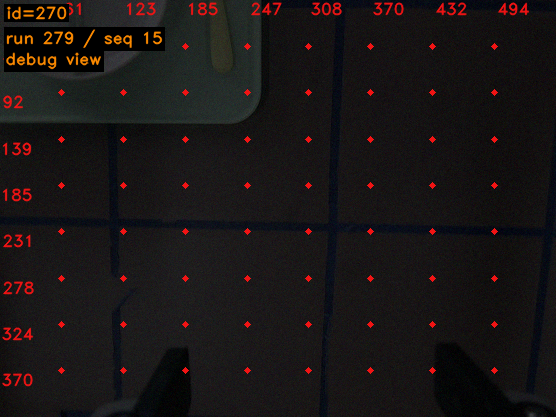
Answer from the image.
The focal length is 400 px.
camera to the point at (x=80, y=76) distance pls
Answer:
The camera depth at the point at (x=80, y=76) is 16.2 in.
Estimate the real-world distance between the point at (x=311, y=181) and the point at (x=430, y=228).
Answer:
The distance from the point at (x=311, y=181) to the point at (x=430, y=228) is 5.5 in.
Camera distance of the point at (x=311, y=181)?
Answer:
The distance from the camera to the point at (x=311, y=181) comes out to 17.1 in.
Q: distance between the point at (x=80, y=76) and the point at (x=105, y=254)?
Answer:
distance from the point at (x=80, y=76) to the point at (x=105, y=254) is roughly 7.5 in
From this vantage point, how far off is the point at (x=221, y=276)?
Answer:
In this image, the depth of the point at (x=221, y=276) is roughly 17.8 in.
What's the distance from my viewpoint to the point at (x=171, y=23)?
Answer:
From where the picture was taken, the point at (x=171, y=23) is about 16.4 in away.
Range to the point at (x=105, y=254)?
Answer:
Judging by eye, the point at (x=105, y=254) is 17.8 in from the camera.
